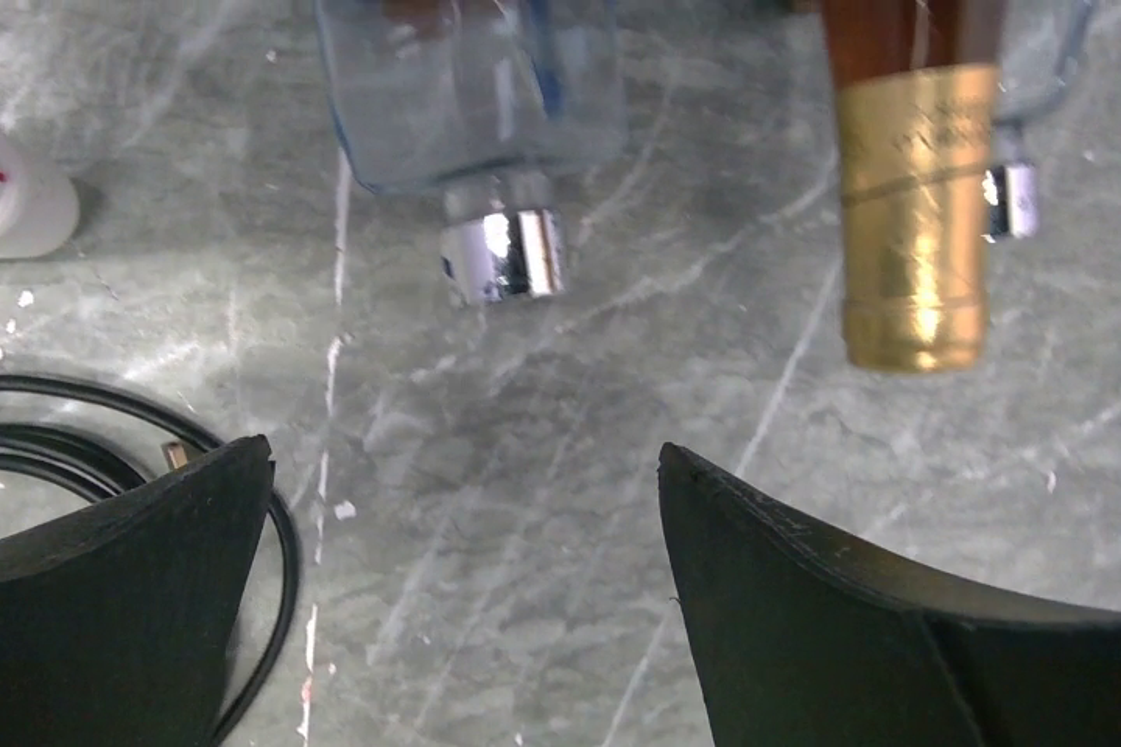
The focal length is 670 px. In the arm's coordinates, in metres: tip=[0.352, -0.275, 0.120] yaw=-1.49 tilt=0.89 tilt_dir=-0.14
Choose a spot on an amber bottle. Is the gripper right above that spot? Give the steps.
Amber bottle: pixel (911, 47)
Going straight down, the gripper lands at: (401, 417)
Offset right in the picture ≈ 0.080 m
Offset up in the picture ≈ 0.083 m
Picture right, in the arm's axes = (cos(yaw), sin(yaw)) = (cos(-1.49), sin(-1.49)) = (0.081, -0.997)
Picture up, in the arm's axes = (-sin(yaw), cos(yaw)) = (0.997, 0.081)
Move = offset right · picture right + offset up · picture up = 0.080 · (0.081, -0.997) + 0.083 · (0.997, 0.081) = (0.089, -0.073) m
New position = tip + move = (0.352, -0.275) + (0.089, -0.073) = (0.441, -0.348) m
Distance to move = √(0.089² + (-0.073)²) = 0.115 m
Lined up (within 0.02 m)? 0.115 ≥ 0.02, so no
